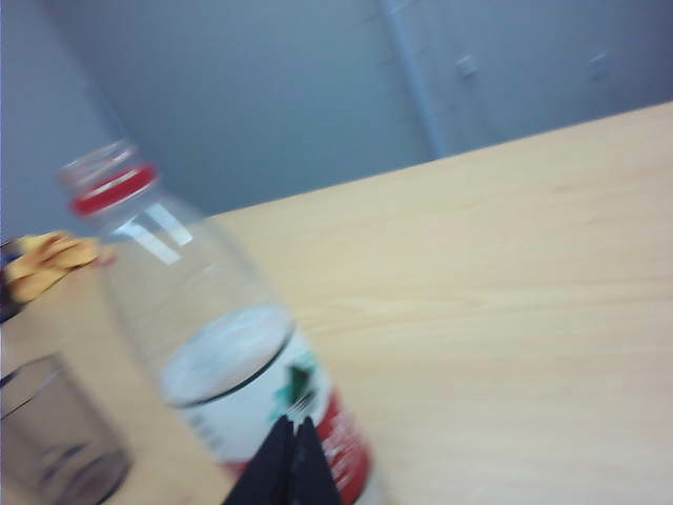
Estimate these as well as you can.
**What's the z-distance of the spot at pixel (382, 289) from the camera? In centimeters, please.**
46.6 cm, roughly.

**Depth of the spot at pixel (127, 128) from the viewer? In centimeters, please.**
It's roughly 248.0 cm from the lens.

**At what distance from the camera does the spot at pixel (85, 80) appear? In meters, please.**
2.388 m, roughly.

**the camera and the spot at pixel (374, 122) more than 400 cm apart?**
no

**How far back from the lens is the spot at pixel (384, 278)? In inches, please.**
The spot at pixel (384, 278) sits about 19.0 in away.

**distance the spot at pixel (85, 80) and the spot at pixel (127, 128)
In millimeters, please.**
Straight line: 290 mm.

